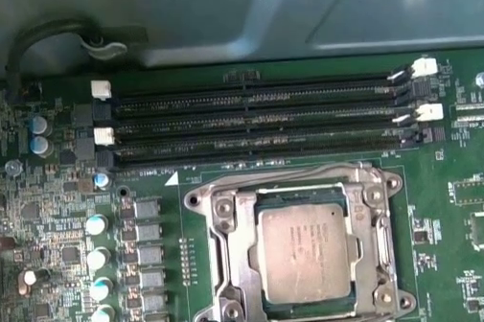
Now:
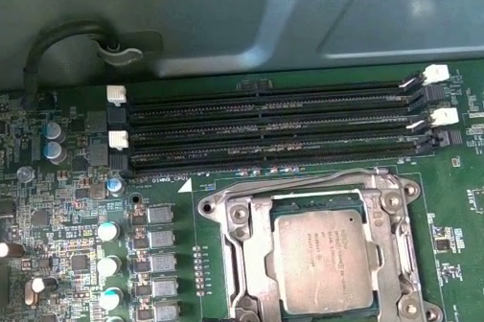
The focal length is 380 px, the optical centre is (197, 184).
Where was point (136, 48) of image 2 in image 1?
[120, 42]
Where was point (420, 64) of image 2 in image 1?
[411, 54]
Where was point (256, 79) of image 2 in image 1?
[243, 69]
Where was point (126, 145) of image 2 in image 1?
[111, 141]
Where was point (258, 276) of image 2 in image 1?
[241, 267]
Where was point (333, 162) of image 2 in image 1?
[318, 155]
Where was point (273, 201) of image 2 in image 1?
[258, 195]
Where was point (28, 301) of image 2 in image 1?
[21, 291]
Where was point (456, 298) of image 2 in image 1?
[430, 286]
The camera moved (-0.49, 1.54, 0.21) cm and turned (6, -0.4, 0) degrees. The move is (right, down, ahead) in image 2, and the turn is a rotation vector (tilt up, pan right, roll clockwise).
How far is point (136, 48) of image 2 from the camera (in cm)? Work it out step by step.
In image 1: (120, 42)
Lens distortion: small
Without the rotation = (120, 42) rotated by (-6, 0.4, 0) degrees = (125, 86)
Disparity in y = 86 − 48 = 38 px
Pixels from centre = 86 − 184 = -98 px
Depth = (focal length × move down − pixels from centre × move ahead) ÷ disparity = (380 × 1.54 − (-98) × 0.21) ÷ 38 = (585.2 − (-20.58)) ÷ 38 = 605.78 ÷ 38 = 15.9 cm
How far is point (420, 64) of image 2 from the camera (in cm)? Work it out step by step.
In image 1: (411, 54)
Lens distortion: small
Without the rotation = (411, 54) rotated by (-6, 0.4, 0) degrees = (408, 97)
Disparity in y = 97 − 64 = 33 px
Pixels from centre = 97 − 184 = -87 px
Depth = (focal length × move down − pixels from centre × move ahead) ÷ disparity = (380 × 1.54 − (-87) × 0.21) ÷ 33 = (585.2 − (-18.27)) ÷ 33 = 603.47 ÷ 33 = 18.3 cm
